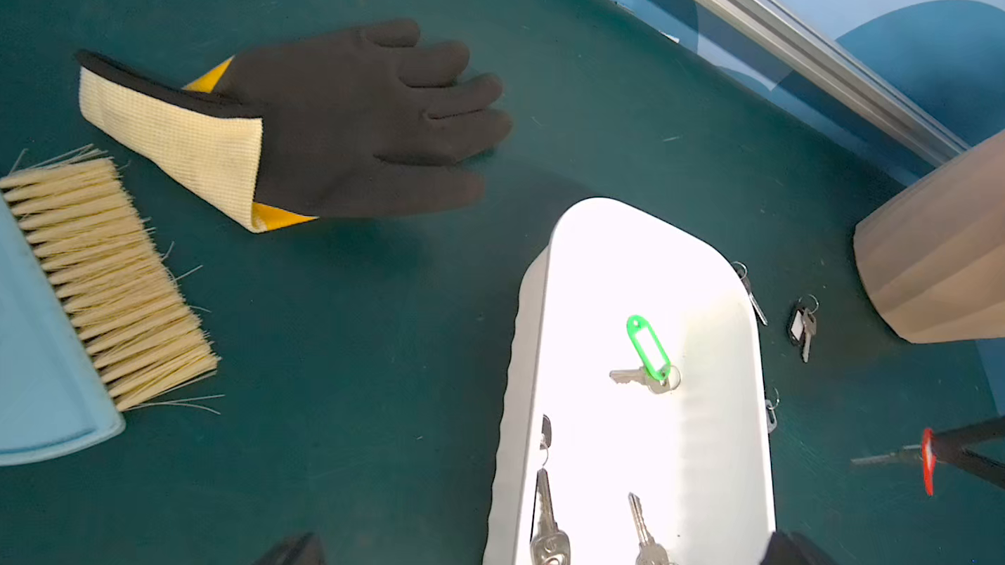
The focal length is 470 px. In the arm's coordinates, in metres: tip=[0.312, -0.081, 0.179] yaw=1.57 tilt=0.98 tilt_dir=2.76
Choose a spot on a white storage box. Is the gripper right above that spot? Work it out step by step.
White storage box: at (676, 447)
Spot straight below the gripper: (377, 506)
Offset right in the picture ≈ 0.185 m
Offset up in the picture ≈ 0.029 m
Picture right, in the arm's axes = (cos(yaw), sin(yaw)) = (cos(1.57), sin(1.57)) = (0.001, 1.000)
Picture up, in the arm's axes = (-sin(yaw), cos(yaw)) = (-1.000, 0.001)
Move = offset right * picture right + offset up * picture up = 0.185 * (0.001, 1.000) + 0.029 * (-1.000, 0.001) = (-0.029, 0.185) m
New position = tip + move = (0.312, -0.081) + (-0.029, 0.185) = (0.283, 0.104) m
Distance to move = sqrt((-0.029)^2 + 0.185^2) = 0.187 m
Lined up (within 0.02 m)? 0.187 >= 0.02, so no
